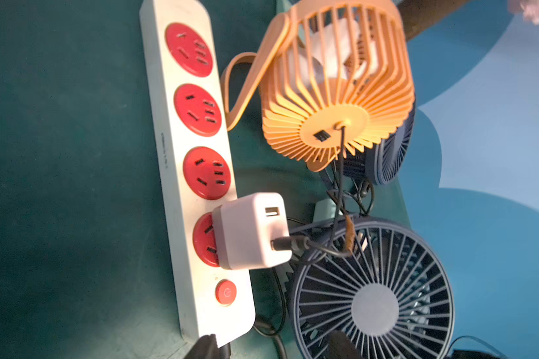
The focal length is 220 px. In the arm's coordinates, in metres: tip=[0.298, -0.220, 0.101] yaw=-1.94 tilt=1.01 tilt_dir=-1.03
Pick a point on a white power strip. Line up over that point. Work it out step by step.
White power strip: at (213, 291)
Where the gripper would land: (210, 308)
Offset right in the image ≈ 0.002 m
Offset up in the image ≈ 0.009 m
Image right, in the arm's axes = (cos(yaw), sin(yaw)) = (cos(-1.94), sin(-1.94)) = (-0.361, -0.933)
Image up, in the arm's axes = (-sin(yaw), cos(yaw)) = (0.933, -0.361)
Move = offset right × image right + offset up × image up = 0.002 × (-0.361, -0.933) + 0.009 × (0.933, -0.361) = (0.008, -0.005) m
Goal = tip + move = (0.298, -0.220) + (0.008, -0.005) = (0.306, -0.225) m
Distance to move = √(0.008² + (-0.005)²) = 0.009 m
Lined up before moving (within 0.02 m)? 0.009 < 0.02, so yes
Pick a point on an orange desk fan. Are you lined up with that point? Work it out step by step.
Orange desk fan: at (330, 74)
Where the gripper would land: (210, 308)
Offset right in the image ≈ 0.038 m
Offset up in the image ≈ 0.140 m
Image right, in the arm's axes = (cos(yaw), sin(yaw)) = (cos(-1.94), sin(-1.94)) = (-0.361, -0.933)
Image up, in the arm's axes = (-sin(yaw), cos(yaw)) = (0.933, -0.361)
Move = offset right × image right + offset up × image up = 0.038 × (-0.361, -0.933) + 0.140 × (0.933, -0.361) = (0.117, -0.086) m
Goal = tip + move = (0.298, -0.220) + (0.117, -0.086) = (0.415, -0.306) m
Distance to move = √(0.117² + (-0.086)²) = 0.145 m
Lined up (within 0.02 m)? 0.145 ≥ 0.02, so no
